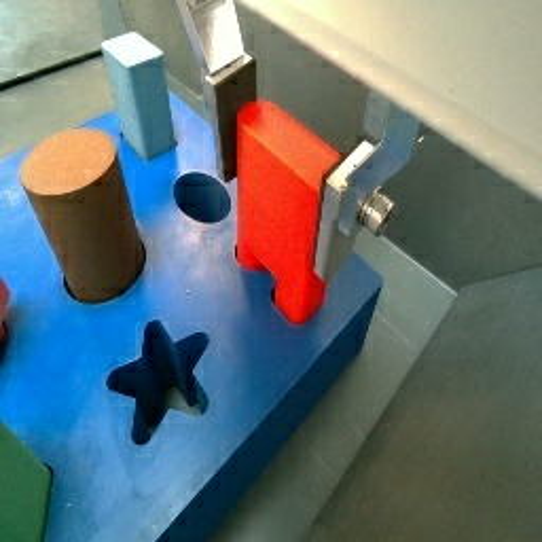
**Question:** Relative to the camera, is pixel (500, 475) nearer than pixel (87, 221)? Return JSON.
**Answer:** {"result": true}

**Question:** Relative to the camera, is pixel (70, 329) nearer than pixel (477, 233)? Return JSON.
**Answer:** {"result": true}

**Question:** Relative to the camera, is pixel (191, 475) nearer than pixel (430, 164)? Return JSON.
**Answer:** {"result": true}

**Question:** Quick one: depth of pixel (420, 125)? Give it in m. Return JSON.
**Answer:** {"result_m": 0.088}

